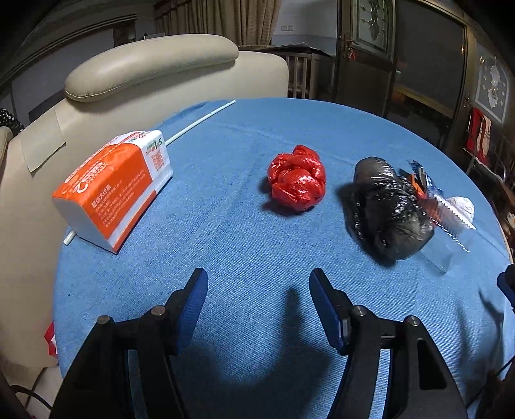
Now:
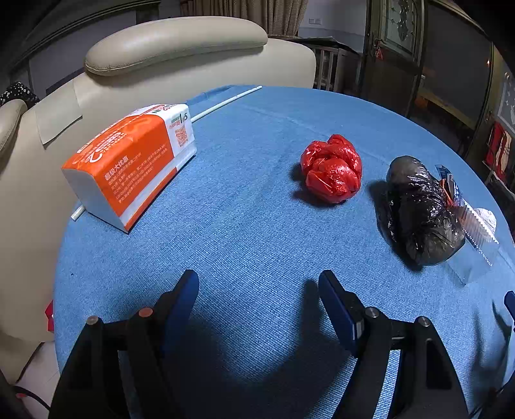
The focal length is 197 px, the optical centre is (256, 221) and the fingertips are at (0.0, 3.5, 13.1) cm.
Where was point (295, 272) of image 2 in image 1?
[266, 278]
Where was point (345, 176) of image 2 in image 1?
[307, 185]
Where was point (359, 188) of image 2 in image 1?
[323, 193]
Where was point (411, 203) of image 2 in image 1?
[375, 202]
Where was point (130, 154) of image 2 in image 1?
[112, 182]
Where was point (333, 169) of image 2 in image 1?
[295, 179]
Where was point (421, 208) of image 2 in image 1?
[386, 206]
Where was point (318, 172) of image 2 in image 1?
[282, 184]
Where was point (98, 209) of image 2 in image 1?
[88, 234]
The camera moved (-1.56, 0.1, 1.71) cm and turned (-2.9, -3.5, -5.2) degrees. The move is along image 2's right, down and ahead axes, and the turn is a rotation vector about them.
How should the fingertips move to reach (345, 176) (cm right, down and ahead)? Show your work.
In image 1: (307, 185)
Lens distortion: too large to triangulate
Depth by eye ~ 15.7 cm
Right of the camera ~ 7.7 cm
Down from the camera ~ -3.9 cm
Offset = (right, down, depth) - fingertips = (7.7, -3.9, 15.7) - (0.0, 3.5, 13.1) = (7.7, -7.4, 2.6) cm
Would closing now pinch that exact spot? no
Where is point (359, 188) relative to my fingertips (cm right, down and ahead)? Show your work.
In image 1: (323, 193)
Lens distortion: too large to triangulate
Depth by eye ~ 16.6 cm
Right of the camera ~ 9.6 cm
Down from the camera ~ -3.1 cm
Offset = (right, down, depth) - fingertips = (9.6, -3.1, 16.6) - (0.0, 3.5, 13.1) = (9.6, -6.6, 3.5) cm
Would closing now pinch that exact spot? no
